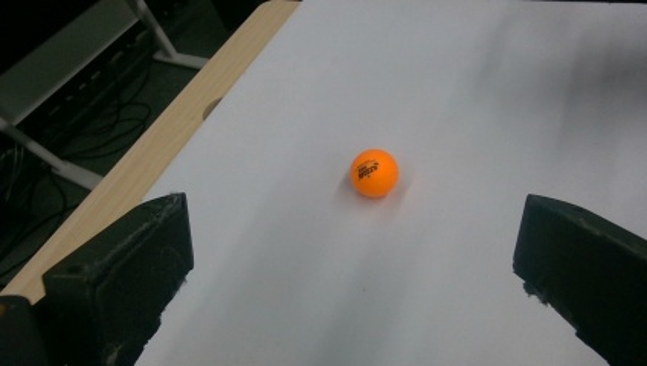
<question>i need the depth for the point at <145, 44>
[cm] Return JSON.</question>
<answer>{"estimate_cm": 187.4}</answer>
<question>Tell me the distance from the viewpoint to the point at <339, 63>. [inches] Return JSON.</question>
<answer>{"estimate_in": 15.8}</answer>
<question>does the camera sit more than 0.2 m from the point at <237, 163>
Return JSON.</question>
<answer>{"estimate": true}</answer>
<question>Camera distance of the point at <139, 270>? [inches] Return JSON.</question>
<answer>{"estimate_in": 2.6}</answer>
